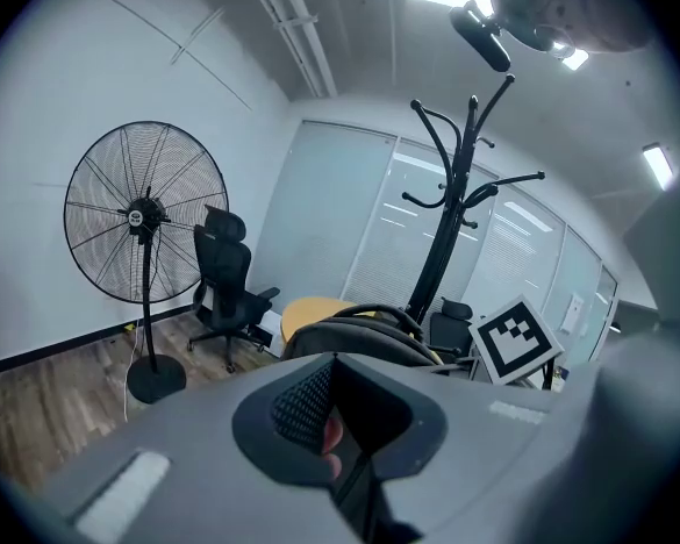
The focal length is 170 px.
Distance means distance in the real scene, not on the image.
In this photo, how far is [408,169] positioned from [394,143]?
0.296m

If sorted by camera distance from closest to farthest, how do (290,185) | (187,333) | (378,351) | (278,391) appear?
(278,391), (378,351), (187,333), (290,185)

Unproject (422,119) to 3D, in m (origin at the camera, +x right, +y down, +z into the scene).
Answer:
(0.170, -0.307, 0.270)

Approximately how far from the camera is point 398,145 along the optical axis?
4.604ft

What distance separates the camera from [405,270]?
59.64 inches

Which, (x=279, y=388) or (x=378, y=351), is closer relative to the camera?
(x=279, y=388)

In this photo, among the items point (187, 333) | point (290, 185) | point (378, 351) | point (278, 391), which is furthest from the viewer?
point (290, 185)

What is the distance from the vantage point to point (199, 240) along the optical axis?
874 mm

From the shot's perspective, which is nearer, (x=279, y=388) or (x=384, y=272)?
(x=279, y=388)

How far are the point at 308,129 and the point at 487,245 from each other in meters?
2.106

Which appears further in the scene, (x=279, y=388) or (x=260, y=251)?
(x=260, y=251)

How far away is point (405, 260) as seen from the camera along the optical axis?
150.7 centimetres

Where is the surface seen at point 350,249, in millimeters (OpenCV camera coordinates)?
(96, -207, 1584)

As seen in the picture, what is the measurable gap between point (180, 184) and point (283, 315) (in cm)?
76.3

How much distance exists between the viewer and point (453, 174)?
347mm

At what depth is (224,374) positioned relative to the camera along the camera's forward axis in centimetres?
101.8

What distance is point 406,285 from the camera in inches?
60.05

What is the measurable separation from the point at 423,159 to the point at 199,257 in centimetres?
197.0

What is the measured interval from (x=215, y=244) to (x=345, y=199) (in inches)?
45.16

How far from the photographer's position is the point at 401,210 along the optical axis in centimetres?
146.6

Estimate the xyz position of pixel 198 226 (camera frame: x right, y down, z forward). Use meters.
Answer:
(-0.734, -0.242, 0.737)

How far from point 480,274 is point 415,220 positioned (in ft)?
2.585

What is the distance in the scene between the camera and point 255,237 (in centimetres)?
173.3
